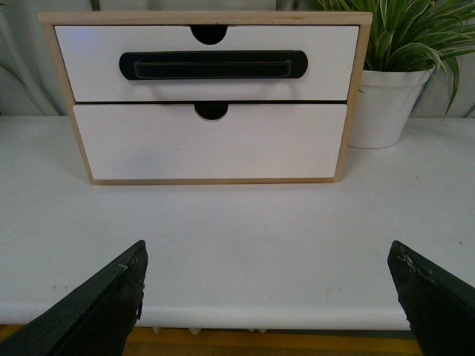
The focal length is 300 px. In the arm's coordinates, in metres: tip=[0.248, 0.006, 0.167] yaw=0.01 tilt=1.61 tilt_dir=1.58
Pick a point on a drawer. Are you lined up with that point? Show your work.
Drawer: at (93, 50)
Going straight down, the gripper lands: below the image
Offset right in the image ≈ -0.162 m
Offset up in the image ≈ 0.261 m
Image right, in the arm's axes = (cos(yaw), sin(yaw)) = (cos(0.01), sin(0.01)) = (1.000, 0.010)
Image up, in the arm's axes = (-sin(yaw), cos(yaw)) = (-0.010, 1.000)
Move = offset right * image right + offset up * image up = -0.162 * (1.000, 0.010) + 0.261 * (-0.010, 1.000) = (-0.165, 0.259) m
Goal = tip + move = (0.248, 0.006) + (-0.165, 0.259) = (0.083, 0.265) m
Distance to move = sqrt((-0.165)^2 + 0.259^2) = 0.307 m
Lined up (within 0.02 m)? 0.307 >= 0.02, so no
